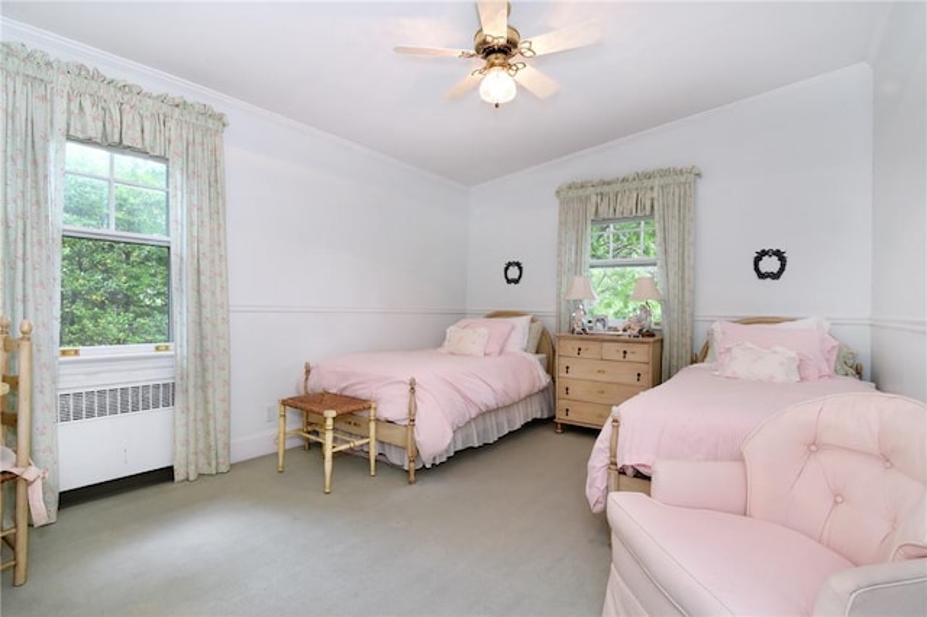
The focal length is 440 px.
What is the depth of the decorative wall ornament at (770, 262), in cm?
356.4
